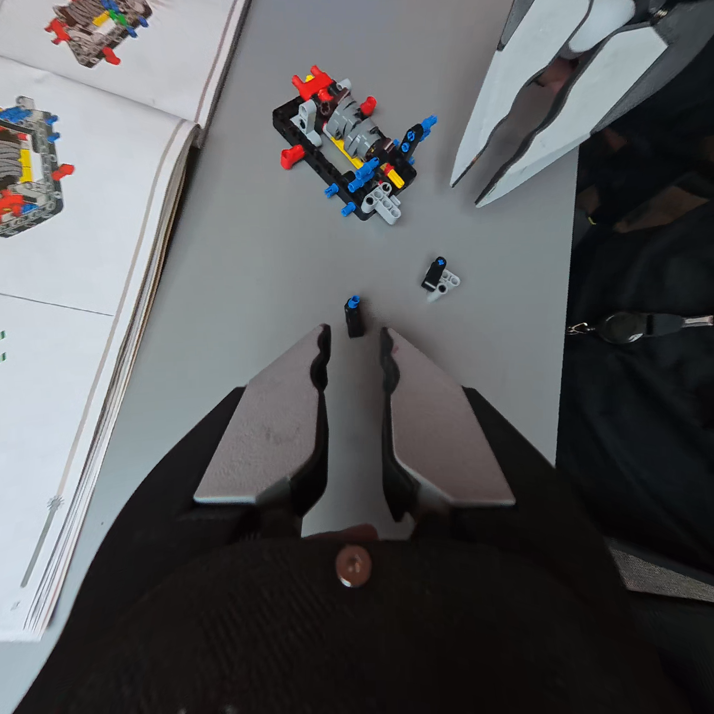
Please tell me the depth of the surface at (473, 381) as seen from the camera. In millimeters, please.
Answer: That's 199 mm.
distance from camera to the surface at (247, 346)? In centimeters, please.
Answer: 16.9 cm from the camera.
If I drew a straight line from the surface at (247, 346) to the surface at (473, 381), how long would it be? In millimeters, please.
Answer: About 144 mm.
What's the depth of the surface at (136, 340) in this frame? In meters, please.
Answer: I'd estimate 0.155 m.
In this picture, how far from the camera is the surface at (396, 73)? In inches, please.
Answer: Depth: 9.2 in.
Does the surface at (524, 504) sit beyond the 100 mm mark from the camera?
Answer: no
